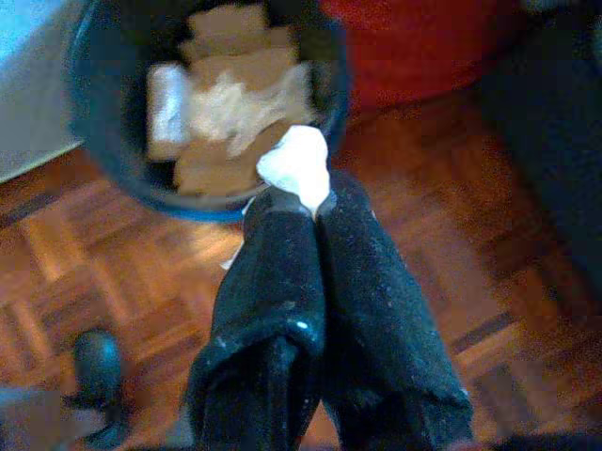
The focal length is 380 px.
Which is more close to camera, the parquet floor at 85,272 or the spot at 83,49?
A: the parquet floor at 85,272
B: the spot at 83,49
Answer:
B
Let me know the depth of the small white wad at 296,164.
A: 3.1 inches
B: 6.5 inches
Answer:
A
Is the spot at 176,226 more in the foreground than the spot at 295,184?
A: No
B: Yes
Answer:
A
